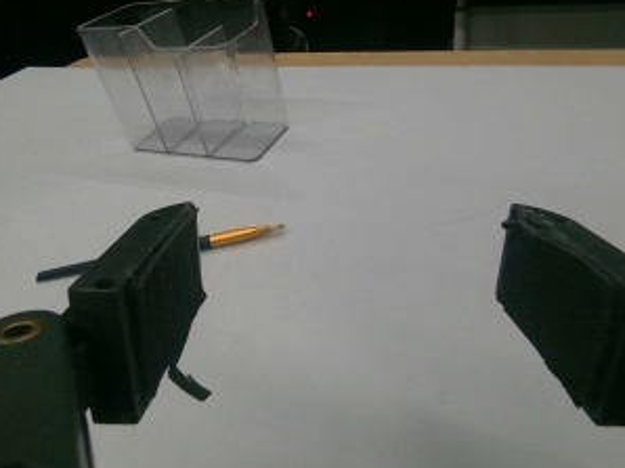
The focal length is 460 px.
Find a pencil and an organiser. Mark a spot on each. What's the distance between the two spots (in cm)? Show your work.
Pencil: pixel (223, 238), depth ≈ 26.1 cm
Organiser: pixel (179, 51), depth ≈ 29.4 cm
Difference in the image plane ≈ 12.5 cm
Depth difference = 29.4 - 26.1 = 3.3 cm
Straight-line distance = √(difference in the image plane² + depth difference²) = √(12.5² + 3.3²) = 12.9 cm
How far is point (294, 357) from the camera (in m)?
0.198
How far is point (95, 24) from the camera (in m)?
0.337
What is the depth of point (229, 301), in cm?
23.0
